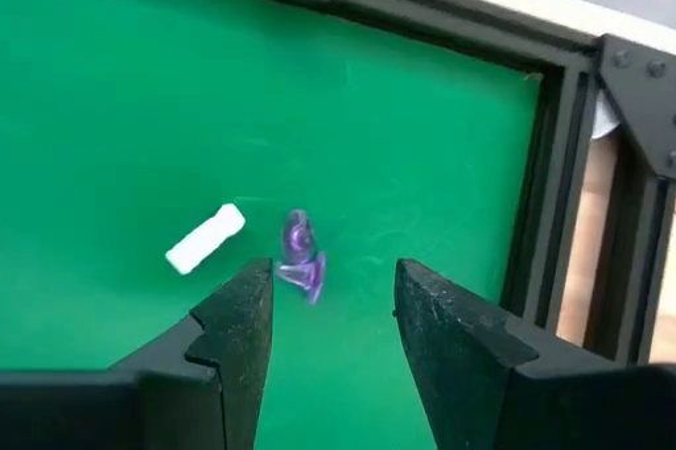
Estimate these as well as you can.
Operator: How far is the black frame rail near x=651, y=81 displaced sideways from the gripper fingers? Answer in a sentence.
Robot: The left/right displacement of the black frame rail near x=651, y=81 relative to the tool tip is 15.1cm right.
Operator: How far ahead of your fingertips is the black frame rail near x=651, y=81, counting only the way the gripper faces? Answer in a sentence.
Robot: The fingertips would draw level with the black frame rail near x=651, y=81 after a forward move of 11.4cm.
